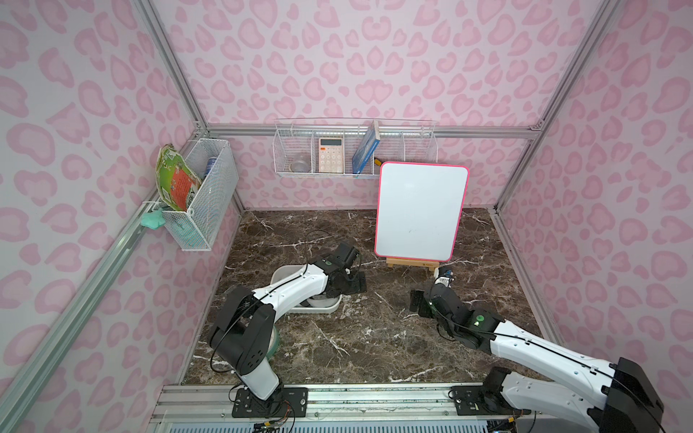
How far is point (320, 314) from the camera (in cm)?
91.7
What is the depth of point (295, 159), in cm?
97.0
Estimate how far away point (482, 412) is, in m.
0.727
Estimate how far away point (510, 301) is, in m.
0.944
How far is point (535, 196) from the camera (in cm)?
104.0
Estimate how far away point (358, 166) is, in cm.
95.6
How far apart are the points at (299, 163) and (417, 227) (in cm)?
47.8
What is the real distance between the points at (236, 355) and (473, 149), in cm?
103.3
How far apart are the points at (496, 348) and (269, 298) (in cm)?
45.6
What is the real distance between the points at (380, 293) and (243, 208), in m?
0.748
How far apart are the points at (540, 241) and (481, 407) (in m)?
0.630
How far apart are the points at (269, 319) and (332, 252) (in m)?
0.637
